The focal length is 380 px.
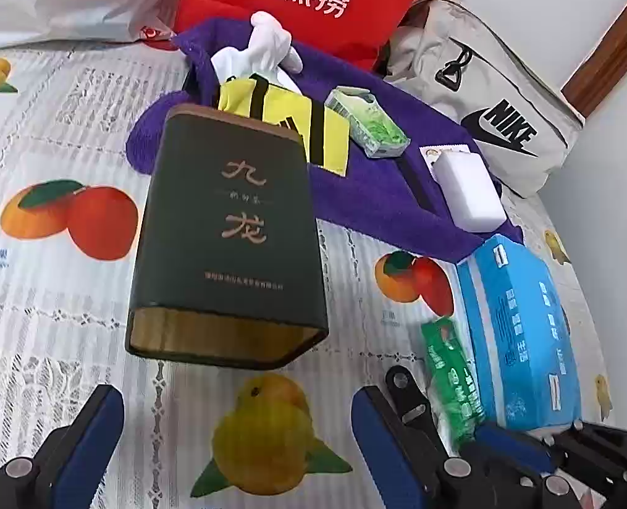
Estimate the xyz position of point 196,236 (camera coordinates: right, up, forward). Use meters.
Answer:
(-0.045, 0.007, 0.141)

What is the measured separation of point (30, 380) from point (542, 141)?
621 millimetres

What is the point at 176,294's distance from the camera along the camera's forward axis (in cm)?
12.5

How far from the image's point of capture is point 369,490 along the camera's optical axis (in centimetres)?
18.0

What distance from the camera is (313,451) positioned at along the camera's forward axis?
179 mm

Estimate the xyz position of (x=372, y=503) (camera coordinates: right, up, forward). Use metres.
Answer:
(0.039, -0.135, 0.177)

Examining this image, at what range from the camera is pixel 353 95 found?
1.144 ft

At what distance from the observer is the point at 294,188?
0.599 ft

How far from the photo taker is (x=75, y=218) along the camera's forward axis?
0.600 feet

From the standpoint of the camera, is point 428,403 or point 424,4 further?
point 424,4

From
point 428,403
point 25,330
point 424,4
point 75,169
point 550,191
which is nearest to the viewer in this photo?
point 25,330

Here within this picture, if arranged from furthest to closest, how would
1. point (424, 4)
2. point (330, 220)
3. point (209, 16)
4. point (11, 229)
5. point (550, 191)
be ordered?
1. point (550, 191)
2. point (424, 4)
3. point (209, 16)
4. point (330, 220)
5. point (11, 229)

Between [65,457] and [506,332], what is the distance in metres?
0.28

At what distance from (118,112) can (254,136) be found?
131 millimetres

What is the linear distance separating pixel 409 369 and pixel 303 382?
0.08 metres

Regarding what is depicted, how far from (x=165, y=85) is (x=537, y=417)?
37.7 cm

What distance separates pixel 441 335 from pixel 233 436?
0.15 metres

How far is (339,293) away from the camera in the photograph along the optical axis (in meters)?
0.24

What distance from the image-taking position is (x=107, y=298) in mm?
170

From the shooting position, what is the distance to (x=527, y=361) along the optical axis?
0.752 ft

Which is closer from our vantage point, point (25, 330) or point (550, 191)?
point (25, 330)

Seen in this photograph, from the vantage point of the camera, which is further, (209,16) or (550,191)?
(550,191)

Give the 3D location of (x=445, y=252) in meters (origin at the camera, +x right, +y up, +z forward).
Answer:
(0.113, 0.004, 0.311)
